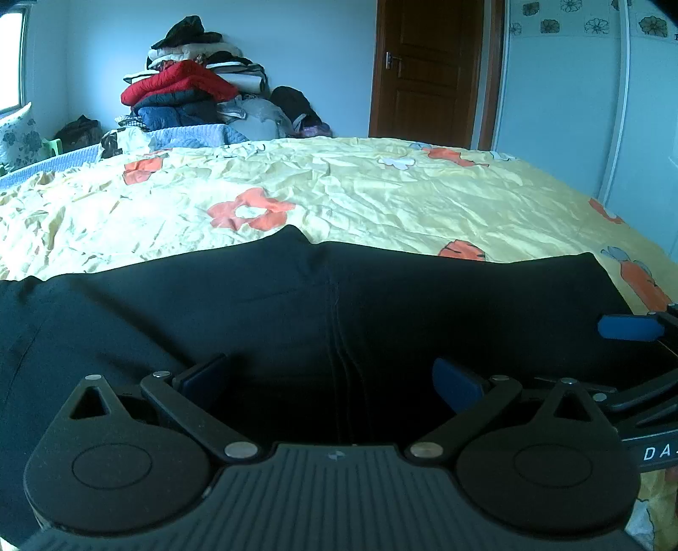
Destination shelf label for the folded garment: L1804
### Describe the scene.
A black garment lies spread across a bed in a pale blue room, with a dark gripper in the foreground. Behind it, clothes are piled high near the wall. A door and sliding panels with floral decoration are on the right.

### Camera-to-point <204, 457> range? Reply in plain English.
Depth: 0.055 m.

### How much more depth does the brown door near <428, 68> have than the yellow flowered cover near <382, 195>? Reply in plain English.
That's about 1.622 m.

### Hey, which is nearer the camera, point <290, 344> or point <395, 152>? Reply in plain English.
It looks like point <290, 344> is nearer.

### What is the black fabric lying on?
It is lying on a bed with a pale yellow patterned cover.

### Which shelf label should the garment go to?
L1804

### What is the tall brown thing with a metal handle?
A wooden door

